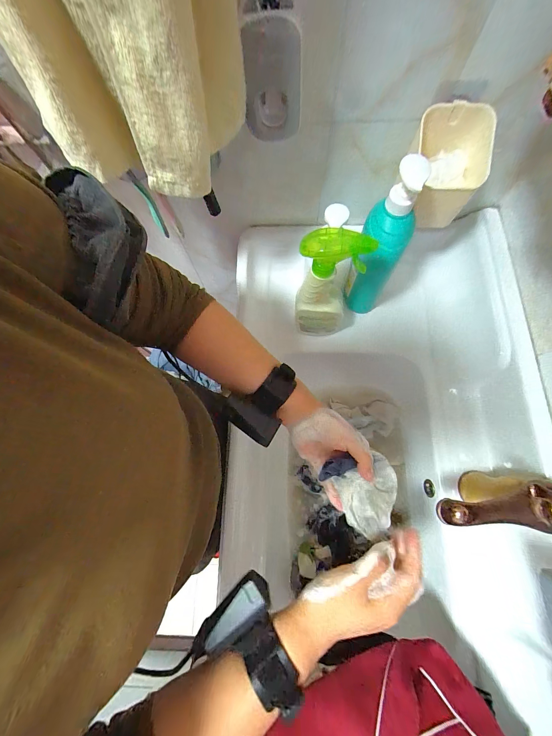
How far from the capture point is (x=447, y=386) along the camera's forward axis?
524 mm

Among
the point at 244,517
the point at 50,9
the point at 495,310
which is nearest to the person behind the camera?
the point at 50,9

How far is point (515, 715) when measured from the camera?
37.8cm

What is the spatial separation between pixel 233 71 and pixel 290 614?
0.608 metres

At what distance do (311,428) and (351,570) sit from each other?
14.3 centimetres

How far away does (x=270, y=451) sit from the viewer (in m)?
0.582

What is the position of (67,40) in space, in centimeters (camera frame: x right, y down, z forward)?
(-16.9, -26.5, 22.2)

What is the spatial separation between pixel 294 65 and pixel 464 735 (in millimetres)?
759

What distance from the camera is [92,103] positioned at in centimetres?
26.0

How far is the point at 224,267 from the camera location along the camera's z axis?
717mm

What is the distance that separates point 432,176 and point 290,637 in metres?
0.587

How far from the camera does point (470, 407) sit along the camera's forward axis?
0.497 meters

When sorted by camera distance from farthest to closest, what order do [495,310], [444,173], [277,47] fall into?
[495,310]
[444,173]
[277,47]

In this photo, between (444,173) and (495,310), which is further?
(495,310)

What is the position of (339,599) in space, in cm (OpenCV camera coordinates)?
(5.9, 21.5, 25.5)

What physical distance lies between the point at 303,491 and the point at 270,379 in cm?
33.9

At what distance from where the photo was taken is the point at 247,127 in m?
0.366

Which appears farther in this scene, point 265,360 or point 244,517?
point 244,517

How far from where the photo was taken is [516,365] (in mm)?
447

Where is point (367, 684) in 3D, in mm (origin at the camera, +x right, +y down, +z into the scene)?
(108, 375, 326)

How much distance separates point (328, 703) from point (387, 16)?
94.0 cm

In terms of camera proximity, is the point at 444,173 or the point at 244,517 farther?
the point at 244,517

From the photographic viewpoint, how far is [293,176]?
0.464 metres
